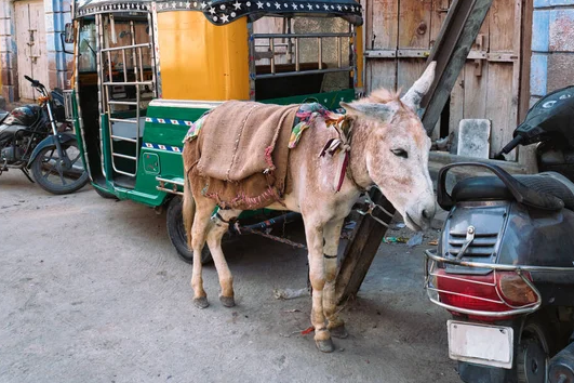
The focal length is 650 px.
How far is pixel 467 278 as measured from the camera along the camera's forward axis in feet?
9.05

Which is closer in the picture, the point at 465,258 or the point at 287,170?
the point at 465,258

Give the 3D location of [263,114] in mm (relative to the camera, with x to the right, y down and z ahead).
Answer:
(-161, -524, 4421)

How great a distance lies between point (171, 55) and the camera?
17.4 ft

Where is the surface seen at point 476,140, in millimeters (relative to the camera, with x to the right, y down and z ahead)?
(2224, -604, 7657)

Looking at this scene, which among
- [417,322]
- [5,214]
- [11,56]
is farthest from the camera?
[11,56]

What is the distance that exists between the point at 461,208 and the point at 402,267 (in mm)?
2590

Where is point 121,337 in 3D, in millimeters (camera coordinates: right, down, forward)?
(-1100, 966, 4364)

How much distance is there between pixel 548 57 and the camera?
21.4 feet

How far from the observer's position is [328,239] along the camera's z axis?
4.18 meters

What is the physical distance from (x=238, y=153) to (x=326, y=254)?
0.90 meters

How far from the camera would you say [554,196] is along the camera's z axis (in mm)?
2989

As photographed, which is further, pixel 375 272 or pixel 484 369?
pixel 375 272

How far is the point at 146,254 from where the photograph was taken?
19.8 ft

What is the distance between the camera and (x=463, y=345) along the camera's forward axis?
2813 mm

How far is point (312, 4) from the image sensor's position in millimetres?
5671

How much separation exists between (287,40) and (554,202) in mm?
4050

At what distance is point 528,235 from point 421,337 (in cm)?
163

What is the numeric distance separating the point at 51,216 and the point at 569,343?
19.0ft

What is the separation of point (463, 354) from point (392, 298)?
2060 millimetres

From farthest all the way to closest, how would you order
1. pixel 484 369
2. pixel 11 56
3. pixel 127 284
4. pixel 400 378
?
pixel 11 56, pixel 127 284, pixel 400 378, pixel 484 369

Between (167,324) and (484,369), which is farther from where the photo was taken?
(167,324)

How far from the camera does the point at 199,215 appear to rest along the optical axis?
4.81m
